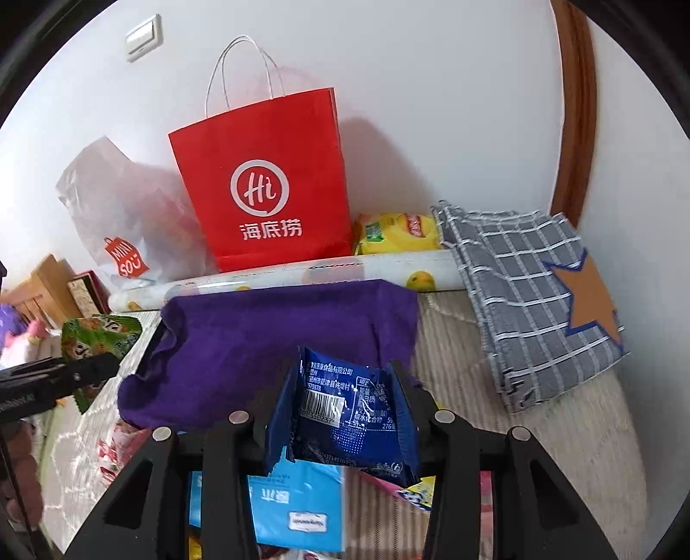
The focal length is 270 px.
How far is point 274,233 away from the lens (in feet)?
1.201

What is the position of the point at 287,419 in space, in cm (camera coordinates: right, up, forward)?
(-1.9, -4.2, 8.6)

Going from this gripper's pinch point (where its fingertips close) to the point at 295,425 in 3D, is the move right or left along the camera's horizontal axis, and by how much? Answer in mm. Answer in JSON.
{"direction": "left", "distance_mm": 18}

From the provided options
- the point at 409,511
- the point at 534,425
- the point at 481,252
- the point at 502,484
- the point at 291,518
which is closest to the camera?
the point at 502,484

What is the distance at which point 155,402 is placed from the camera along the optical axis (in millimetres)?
263

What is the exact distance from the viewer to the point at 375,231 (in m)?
0.400

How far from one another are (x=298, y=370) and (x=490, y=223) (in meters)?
0.390

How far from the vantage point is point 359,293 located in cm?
34.0

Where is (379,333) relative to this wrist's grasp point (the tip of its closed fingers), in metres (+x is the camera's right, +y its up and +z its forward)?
(0.044, -0.002, 0.174)

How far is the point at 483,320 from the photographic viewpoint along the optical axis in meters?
0.277

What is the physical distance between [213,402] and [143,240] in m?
0.274

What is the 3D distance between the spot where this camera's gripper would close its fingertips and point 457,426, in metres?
0.071

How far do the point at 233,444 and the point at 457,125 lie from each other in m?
0.495

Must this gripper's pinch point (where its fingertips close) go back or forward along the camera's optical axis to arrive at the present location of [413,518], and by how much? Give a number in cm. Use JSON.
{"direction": "forward", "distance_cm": 3.7}

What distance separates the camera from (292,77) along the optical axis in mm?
303

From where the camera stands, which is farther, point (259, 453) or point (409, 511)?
point (409, 511)

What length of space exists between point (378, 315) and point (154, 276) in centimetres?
37.7

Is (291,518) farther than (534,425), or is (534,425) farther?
(534,425)

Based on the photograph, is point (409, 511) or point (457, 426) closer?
point (457, 426)

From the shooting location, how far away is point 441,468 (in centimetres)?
5.7

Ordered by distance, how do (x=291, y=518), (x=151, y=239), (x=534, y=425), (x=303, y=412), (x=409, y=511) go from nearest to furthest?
1. (x=303, y=412)
2. (x=291, y=518)
3. (x=409, y=511)
4. (x=534, y=425)
5. (x=151, y=239)

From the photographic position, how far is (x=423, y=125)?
1.164 feet

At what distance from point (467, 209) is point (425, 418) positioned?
19.17 inches

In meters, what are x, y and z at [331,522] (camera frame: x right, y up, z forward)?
(-0.006, -0.152, 0.135)

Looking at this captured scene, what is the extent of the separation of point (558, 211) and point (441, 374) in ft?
1.522

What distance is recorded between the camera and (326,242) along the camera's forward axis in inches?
14.60

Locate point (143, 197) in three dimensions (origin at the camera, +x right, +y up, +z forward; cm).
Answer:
(-30.9, 16.1, 31.2)
